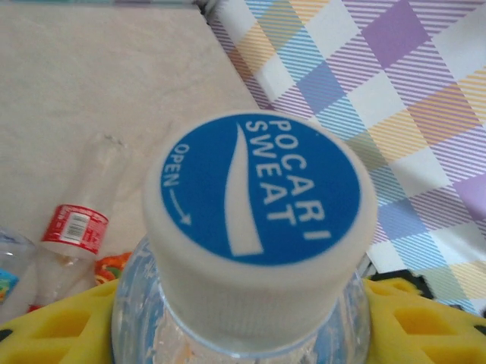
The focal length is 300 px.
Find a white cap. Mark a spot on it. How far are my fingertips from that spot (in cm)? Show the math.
Where the fingertips would meet: pixel (241, 295), depth ~ 9.3 cm
White cap: pixel (260, 202), depth ~ 5.2 cm
Ahead = object depth - fingertip depth = 5.2 - 9.3 = -4.1 cm
Right of the fingertips ~ 0.3 cm
Down from the fingertips ~ -3.2 cm
Total distance = sqrt(ahead**2 + right**2 + down**2) = sqrt((-4.1)**2 + 0.3**2 + (-3.2)**2) = 5.2 cm
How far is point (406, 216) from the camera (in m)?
0.663
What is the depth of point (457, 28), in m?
0.491
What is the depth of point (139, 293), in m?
0.068
